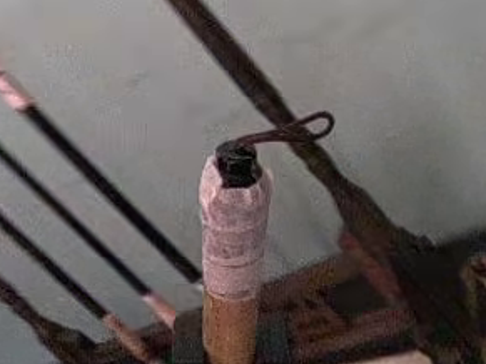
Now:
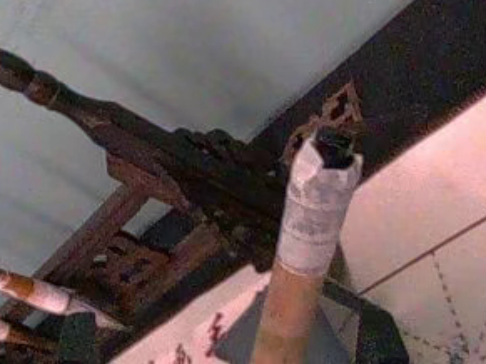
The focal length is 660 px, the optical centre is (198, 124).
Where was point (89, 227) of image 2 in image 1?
[298, 278]
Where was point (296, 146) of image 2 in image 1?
[475, 271]
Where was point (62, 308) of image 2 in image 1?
hidden
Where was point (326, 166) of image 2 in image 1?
moved
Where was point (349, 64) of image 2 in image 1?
out of view
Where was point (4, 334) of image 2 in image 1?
hidden
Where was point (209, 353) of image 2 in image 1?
out of view
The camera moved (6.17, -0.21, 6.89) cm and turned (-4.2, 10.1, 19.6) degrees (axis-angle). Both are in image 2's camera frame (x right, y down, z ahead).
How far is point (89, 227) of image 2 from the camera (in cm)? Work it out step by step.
Match in image 1: (298, 278)
Lens distortion: small
Without the rotation = (298, 278) rotated by (4.2, -10.1, -19.6) degrees = (219, 205)
Shift in x = 219 - 89 = 130 px
Pixels from centre = 219 - 198 = 21 px
Depth = (focal length * move right - pixels from centre * move ahead) / shift = (660 * 6.17 - 21 * 6.89) / 130 = (4072.2 - 144.69) / 130 = 3927.51 / 130 = 30.2 cm
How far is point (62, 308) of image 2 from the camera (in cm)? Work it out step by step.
Match in image 1: hidden, so can't triangulate
Depth ≈ 31.8 cm
